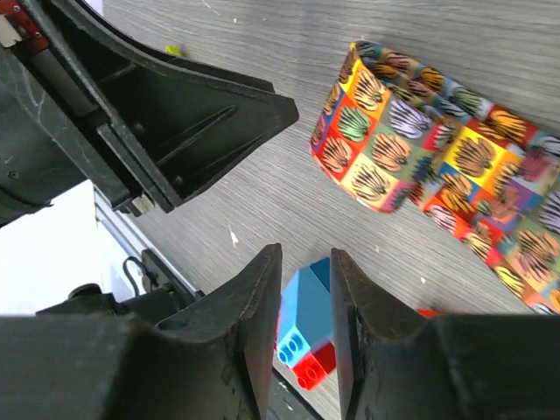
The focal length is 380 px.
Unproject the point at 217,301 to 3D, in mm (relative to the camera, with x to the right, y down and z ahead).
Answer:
(-14, 21, 89)

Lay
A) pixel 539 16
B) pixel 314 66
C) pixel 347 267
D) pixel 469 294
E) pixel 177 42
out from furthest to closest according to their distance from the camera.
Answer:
pixel 177 42, pixel 314 66, pixel 469 294, pixel 539 16, pixel 347 267

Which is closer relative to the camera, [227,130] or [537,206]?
[537,206]

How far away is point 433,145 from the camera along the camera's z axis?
164mm

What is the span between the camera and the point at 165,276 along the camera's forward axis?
0.502 metres

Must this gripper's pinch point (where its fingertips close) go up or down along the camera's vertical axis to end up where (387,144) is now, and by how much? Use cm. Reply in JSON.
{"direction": "up", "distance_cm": 4.7}

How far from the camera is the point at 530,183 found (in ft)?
0.486

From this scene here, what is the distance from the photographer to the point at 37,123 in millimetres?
161

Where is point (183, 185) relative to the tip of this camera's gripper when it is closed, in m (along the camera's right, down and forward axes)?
(-0.056, -0.029, 0.039)

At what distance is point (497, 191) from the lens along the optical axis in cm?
16.2

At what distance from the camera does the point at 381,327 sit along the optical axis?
0.224 ft

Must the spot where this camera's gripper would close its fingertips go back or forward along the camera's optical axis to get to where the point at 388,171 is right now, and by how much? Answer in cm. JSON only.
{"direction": "forward", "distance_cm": 2.6}

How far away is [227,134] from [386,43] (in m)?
0.102

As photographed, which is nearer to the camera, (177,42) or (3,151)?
(3,151)

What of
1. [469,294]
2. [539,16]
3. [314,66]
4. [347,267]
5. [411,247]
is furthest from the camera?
[314,66]

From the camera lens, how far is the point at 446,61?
0.182 metres

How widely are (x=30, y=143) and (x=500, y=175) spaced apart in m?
0.202

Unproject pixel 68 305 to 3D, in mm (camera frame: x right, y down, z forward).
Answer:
(-218, 99, 408)

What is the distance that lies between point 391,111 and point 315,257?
0.148 m

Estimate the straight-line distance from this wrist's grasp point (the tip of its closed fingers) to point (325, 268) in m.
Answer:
0.121

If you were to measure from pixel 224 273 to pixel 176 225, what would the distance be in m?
0.104

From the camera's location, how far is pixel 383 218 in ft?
0.756

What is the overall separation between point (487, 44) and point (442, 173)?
0.206ft

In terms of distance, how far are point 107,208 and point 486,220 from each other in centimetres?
62.1

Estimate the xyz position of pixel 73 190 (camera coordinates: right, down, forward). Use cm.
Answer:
(-34.4, -3.3, 66.1)

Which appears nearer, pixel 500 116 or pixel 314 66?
pixel 500 116

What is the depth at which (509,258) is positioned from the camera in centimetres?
17.0
